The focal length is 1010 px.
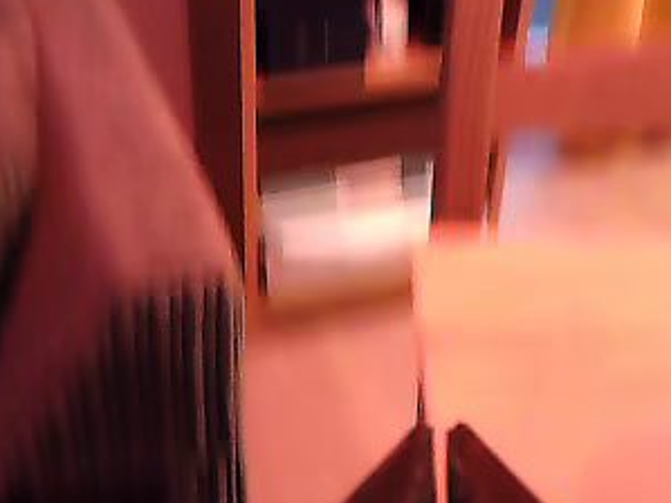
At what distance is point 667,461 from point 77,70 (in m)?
0.607

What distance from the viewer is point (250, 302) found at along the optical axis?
4.598 feet

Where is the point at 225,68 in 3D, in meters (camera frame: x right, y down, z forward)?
(-0.136, -0.227, 1.263)

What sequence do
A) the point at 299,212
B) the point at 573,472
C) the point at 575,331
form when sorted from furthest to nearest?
the point at 299,212
the point at 575,331
the point at 573,472

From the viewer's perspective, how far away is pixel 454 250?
43.5 centimetres

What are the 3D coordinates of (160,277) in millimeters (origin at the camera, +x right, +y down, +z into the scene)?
(-106, 16, 625)

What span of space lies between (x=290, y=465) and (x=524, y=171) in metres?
0.828

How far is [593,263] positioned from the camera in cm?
42.9

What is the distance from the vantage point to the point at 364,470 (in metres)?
1.272

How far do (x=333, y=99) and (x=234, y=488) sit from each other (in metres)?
0.672

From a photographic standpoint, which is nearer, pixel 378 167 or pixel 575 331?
pixel 575 331

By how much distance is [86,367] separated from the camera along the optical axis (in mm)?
643

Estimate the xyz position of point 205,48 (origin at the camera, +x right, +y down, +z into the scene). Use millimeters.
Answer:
(-169, -266, 1330)

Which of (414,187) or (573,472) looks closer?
(573,472)

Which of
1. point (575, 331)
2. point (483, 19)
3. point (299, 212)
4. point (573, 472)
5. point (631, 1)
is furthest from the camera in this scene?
point (631, 1)

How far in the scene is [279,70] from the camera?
4.104ft

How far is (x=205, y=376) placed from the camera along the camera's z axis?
67.3 centimetres

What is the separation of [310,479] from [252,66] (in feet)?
1.674

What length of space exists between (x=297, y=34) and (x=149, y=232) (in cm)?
63.8

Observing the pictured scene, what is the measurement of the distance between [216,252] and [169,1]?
0.796 m

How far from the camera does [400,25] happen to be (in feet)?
4.344

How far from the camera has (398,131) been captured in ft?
4.513

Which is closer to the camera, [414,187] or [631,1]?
[414,187]
